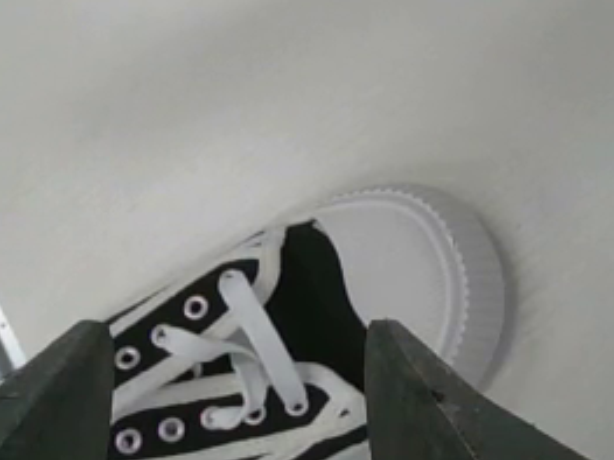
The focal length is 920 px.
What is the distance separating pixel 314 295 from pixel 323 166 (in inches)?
2.86

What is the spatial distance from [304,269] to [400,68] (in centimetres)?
10.0

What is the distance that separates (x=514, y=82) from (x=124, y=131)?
0.173 metres

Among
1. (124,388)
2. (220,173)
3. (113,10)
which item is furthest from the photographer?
(113,10)

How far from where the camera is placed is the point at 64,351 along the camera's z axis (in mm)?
126

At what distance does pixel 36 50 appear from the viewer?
43.6 cm

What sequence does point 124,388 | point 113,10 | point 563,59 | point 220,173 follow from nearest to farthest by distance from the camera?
1. point 124,388
2. point 563,59
3. point 220,173
4. point 113,10

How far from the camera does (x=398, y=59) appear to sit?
1.239ft

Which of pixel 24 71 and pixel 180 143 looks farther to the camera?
pixel 24 71

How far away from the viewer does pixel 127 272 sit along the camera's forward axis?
0.404 m

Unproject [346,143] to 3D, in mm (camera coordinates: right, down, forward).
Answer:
(16, -36, 380)

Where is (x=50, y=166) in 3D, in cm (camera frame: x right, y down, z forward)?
(-12.1, -3.0, 42.4)

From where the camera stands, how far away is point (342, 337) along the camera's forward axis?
1.068 ft

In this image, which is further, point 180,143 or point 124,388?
point 180,143

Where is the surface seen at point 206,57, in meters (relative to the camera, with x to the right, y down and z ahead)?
(-0.045, -0.077, 0.406)

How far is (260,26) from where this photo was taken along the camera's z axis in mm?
400

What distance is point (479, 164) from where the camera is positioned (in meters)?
0.361

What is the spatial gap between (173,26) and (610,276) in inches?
8.51

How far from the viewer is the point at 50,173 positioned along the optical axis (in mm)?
424

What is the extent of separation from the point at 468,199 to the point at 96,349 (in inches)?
9.82

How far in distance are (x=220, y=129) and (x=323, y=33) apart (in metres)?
0.060

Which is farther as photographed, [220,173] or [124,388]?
[220,173]

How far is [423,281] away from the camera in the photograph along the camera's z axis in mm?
322
